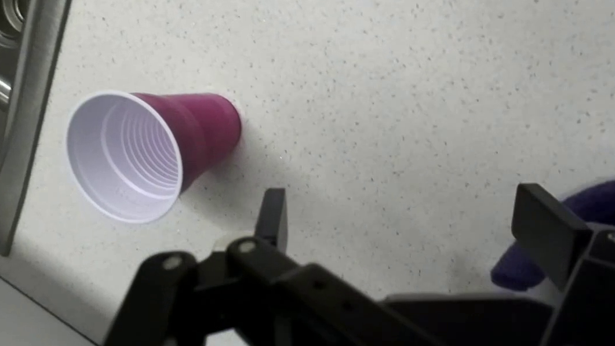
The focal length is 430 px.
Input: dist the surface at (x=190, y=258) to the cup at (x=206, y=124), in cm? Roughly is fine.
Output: 19 centimeters.
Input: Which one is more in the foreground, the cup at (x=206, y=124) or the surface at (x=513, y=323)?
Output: The surface at (x=513, y=323).
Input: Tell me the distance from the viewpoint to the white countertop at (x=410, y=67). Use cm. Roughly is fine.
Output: 31 centimeters.
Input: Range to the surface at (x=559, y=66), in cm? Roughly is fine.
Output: 28 centimeters.
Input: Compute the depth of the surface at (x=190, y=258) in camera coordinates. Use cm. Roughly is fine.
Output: 11 centimeters.
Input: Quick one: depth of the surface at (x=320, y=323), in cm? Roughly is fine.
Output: 8 centimeters.
